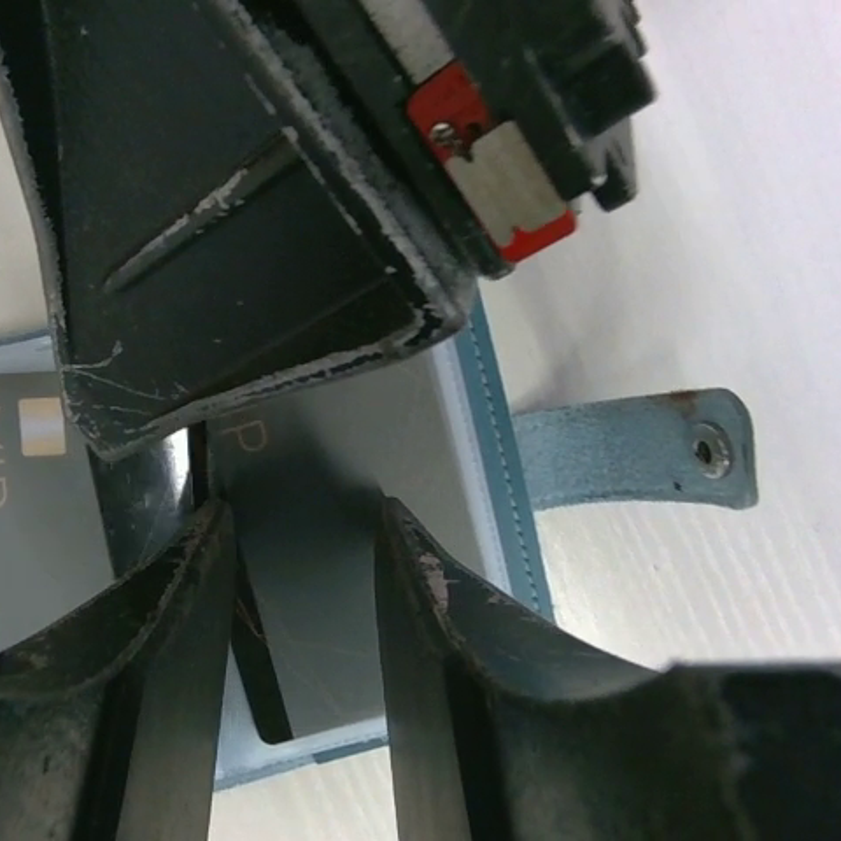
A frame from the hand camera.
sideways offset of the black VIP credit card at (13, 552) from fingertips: left: 5 centimeters
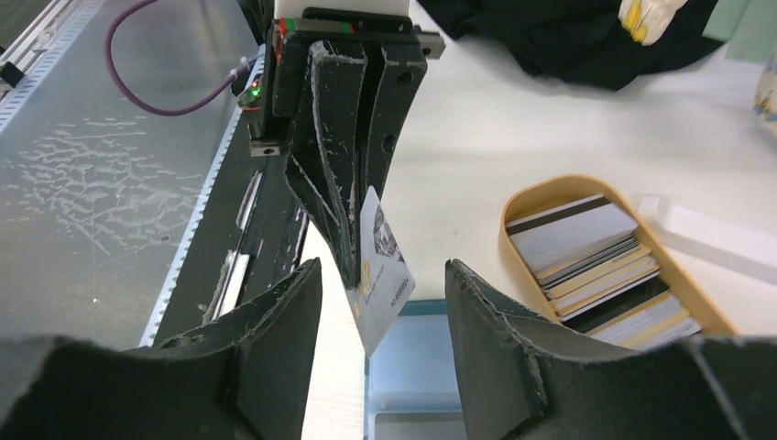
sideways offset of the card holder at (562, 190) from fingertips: right: 15 centimeters
